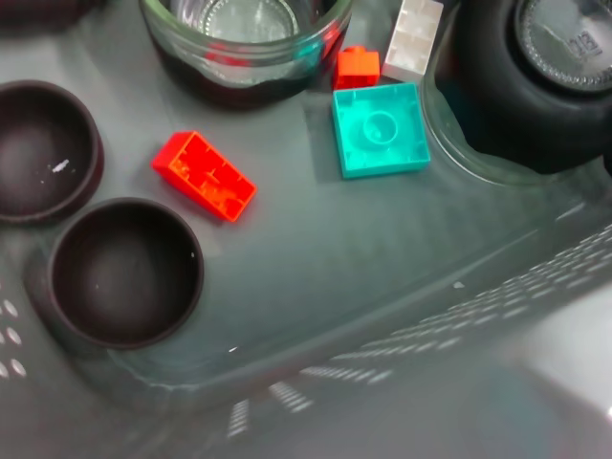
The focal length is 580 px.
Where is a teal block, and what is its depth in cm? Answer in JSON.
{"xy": [380, 129], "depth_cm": 21.7}
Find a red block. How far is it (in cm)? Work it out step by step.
Pixel: (205, 176)
Endpoints: (167, 143), (243, 210)
Size in the image = sqrt((243 - 167)^2 + (210 - 143)^2) = 101 px
True size ≈ 3.5 cm
Distance = focal length * true size / size in the image = 580 * 3.5 / 101 = 20.1 cm
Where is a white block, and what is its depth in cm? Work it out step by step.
Pixel: (412, 37)
Endpoints: (392, 33), (433, 45)
Size in the image = sqrt((433 - 392)^2 + (45 - 33)^2) = 43 px
True size ≈ 1.6 cm
Distance = focal length * true size / size in the image = 580 * 1.6 / 43 = 21.6 cm
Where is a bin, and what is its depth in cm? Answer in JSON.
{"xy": [316, 257], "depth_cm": 21.3}
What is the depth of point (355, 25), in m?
0.23
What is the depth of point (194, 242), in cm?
18.7
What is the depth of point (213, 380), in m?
0.20
